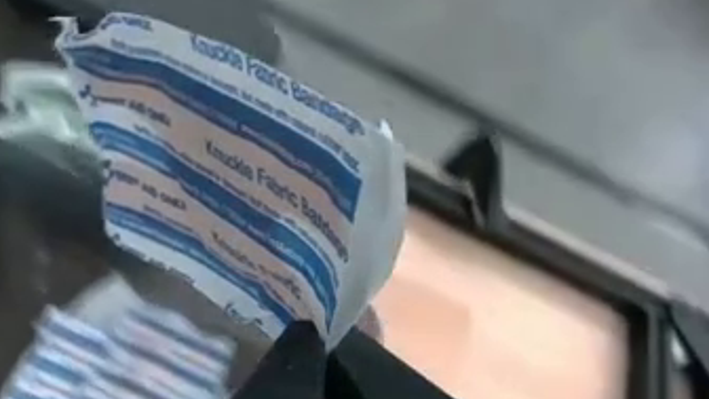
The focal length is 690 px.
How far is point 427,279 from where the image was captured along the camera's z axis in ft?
1.515

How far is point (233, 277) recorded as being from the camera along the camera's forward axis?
0.119 metres

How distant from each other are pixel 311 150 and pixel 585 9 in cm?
239.6

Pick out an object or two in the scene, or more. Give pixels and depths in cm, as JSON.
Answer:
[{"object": "wooden counter", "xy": [539, 338], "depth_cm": 48.0}]

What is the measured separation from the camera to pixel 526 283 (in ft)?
1.637

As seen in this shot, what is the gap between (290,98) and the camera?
104 millimetres

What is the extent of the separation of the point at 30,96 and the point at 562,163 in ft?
5.373

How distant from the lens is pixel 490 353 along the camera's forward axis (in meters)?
0.456

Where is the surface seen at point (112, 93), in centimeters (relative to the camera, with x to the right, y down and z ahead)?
(-4.1, -1.8, 11.3)

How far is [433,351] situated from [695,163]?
194.3cm

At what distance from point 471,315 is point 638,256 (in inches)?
58.50

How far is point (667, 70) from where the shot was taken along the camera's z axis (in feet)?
7.644

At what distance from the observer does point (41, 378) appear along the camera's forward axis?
30.1 centimetres

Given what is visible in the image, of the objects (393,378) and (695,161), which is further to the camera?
(695,161)

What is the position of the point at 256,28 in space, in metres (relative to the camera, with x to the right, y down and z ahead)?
(-0.056, -0.096, 0.388)

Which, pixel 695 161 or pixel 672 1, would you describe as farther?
pixel 672 1

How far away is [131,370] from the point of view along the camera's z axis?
31.8cm

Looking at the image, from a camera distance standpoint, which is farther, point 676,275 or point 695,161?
point 695,161
